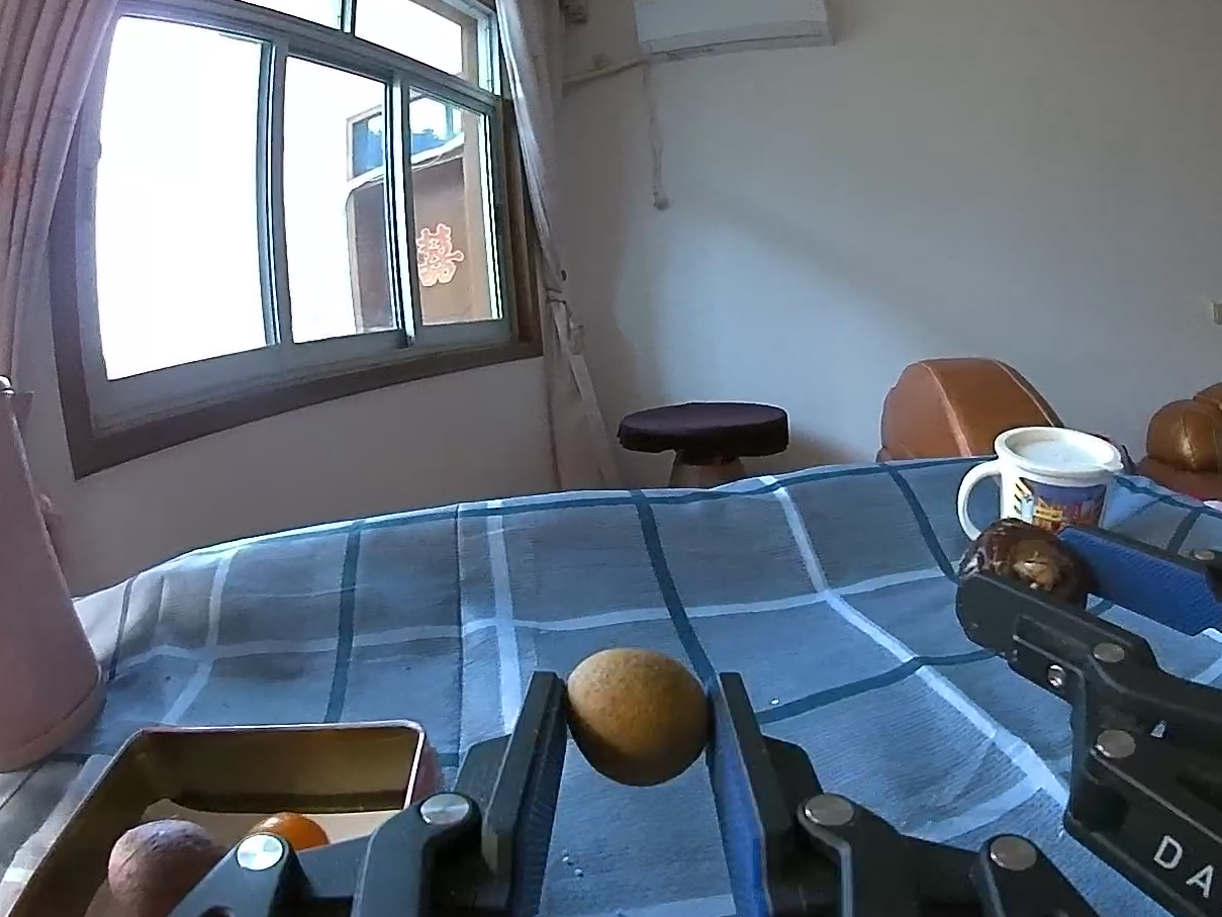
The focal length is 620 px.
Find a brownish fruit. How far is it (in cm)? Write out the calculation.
Pixel: (636, 711)
Endpoints: (568, 717), (709, 717)
Span in the image = 709 - 568 = 141 px
True span ≈ 2.5 cm
Distance = focal length * true span / span in the image = 620 * 2.5 / 141 = 11.0 cm
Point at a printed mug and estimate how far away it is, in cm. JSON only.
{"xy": [1052, 474], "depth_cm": 33.0}
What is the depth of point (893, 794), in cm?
21.6
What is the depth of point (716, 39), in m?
1.91
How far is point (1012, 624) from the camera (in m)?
0.12
